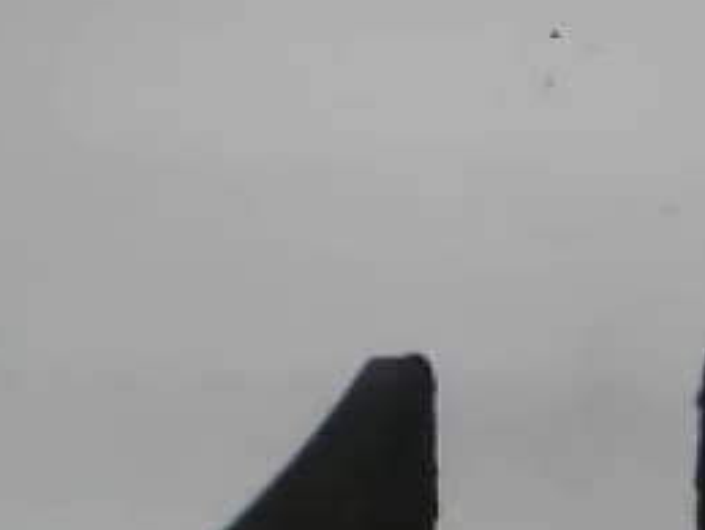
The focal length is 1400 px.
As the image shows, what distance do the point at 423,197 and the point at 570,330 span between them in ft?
0.207

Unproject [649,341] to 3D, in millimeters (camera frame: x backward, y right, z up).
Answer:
(-381, 81, -21)

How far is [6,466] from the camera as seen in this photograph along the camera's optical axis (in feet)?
1.313

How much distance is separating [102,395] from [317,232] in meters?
0.074

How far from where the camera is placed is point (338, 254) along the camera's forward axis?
1.359 ft

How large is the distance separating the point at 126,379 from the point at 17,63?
0.425 feet

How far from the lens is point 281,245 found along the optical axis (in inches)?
16.49

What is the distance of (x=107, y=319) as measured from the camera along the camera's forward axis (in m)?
0.418

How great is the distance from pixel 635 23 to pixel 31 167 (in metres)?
0.193

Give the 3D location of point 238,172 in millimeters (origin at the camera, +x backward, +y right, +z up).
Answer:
(-436, -34, 28)

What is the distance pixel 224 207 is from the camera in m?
0.430

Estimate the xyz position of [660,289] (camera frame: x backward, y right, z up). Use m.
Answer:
(-0.388, 0.086, -0.007)

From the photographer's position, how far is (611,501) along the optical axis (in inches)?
14.21

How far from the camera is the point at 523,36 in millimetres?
443

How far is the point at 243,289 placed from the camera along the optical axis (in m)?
0.414

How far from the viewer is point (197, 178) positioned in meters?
0.438

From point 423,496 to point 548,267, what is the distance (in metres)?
0.288

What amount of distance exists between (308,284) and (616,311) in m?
0.088
